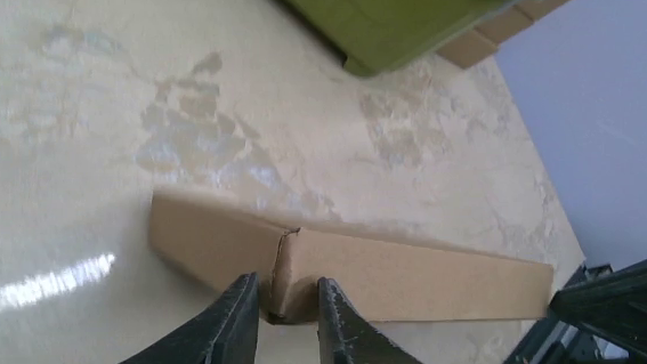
Query: Estimate the left/right move needed to align the gripper with the box at pixel (x=419, y=271).
Result: Measured left/right from the fingertips, the box at pixel (x=419, y=271) sits 53 millimetres right.
Query: how much further forward from the jaw tips to the box at pixel (x=419, y=271)
Result: Looking down the gripper's axis, the fingertips are behind the box at pixel (x=419, y=271) by 25 millimetres.
